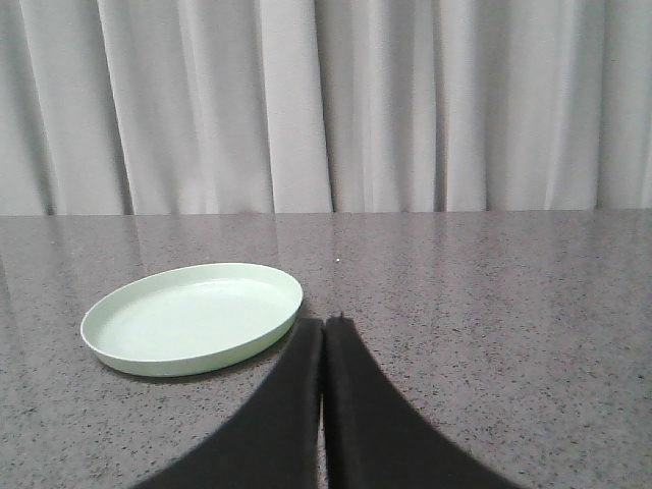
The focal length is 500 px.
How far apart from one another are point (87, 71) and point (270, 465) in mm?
873

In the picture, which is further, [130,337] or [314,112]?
[314,112]

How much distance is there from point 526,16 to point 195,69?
0.49m

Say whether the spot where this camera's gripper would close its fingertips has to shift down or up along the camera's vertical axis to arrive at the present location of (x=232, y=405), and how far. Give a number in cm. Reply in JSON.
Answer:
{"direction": "down", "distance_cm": 8.9}

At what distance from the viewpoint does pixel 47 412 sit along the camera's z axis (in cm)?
33.3

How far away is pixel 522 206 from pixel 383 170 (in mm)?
226

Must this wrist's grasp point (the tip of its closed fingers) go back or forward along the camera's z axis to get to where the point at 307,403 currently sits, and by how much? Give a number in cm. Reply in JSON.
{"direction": "back", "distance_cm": 4.1}

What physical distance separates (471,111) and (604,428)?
0.55 m

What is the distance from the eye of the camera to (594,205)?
76.6 centimetres

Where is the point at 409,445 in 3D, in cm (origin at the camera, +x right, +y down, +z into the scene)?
(1.1, 3.0, 6.8)

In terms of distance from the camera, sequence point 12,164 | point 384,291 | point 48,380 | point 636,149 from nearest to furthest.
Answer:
1. point 48,380
2. point 384,291
3. point 636,149
4. point 12,164

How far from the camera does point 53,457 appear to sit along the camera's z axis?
11.45 inches

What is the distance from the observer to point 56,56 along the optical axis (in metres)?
0.79

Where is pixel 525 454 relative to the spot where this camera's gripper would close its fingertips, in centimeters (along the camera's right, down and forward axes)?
(11.2, 9.8, 16.0)

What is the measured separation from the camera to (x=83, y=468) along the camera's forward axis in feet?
0.93

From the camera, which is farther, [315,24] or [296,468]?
[315,24]

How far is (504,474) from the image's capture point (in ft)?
0.88

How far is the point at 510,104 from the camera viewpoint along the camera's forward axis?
2.497 feet

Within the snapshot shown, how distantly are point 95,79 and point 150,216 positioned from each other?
0.766 feet

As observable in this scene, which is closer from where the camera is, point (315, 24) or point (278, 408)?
point (278, 408)

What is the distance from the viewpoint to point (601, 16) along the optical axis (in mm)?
680

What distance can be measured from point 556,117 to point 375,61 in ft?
0.91

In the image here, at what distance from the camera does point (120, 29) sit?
767 mm

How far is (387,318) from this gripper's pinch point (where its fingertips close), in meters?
0.33

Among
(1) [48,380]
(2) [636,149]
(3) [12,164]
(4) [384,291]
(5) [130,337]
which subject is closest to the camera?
(1) [48,380]

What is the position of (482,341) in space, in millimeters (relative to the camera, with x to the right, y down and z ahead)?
(126, 92, 401)

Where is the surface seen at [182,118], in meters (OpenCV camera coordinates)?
(-0.232, -0.177, 0.825)
